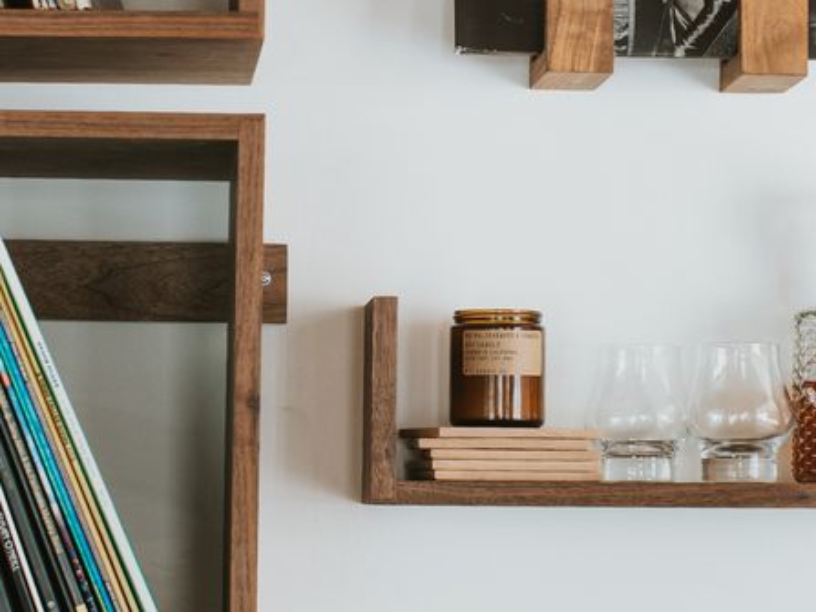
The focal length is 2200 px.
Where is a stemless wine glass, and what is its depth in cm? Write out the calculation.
Position in the image: (738, 411)
Edge pixels: (738, 342), (740, 479)
Size in the image = sqrt((740 - 738)^2 + (479 - 342)^2) = 137 px
Real size: about 10.3 cm
Distance from the camera = focal length * real size / size in the image = 2200 * 10.3 / 137 = 165.4 cm
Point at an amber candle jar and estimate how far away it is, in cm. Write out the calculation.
Position in the image: (497, 368)
Edge pixels: (495, 424), (497, 309)
Size in the image = sqrt((497 - 495)^2 + (424 - 309)^2) = 115 px
Real size: about 8.6 cm
Distance from the camera = focal length * real size / size in the image = 2200 * 8.6 / 115 = 164.5 cm
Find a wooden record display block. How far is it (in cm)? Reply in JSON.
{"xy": [771, 19], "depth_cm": 168.4}
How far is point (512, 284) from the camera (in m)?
1.744
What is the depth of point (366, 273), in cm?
172.8
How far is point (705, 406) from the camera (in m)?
1.657
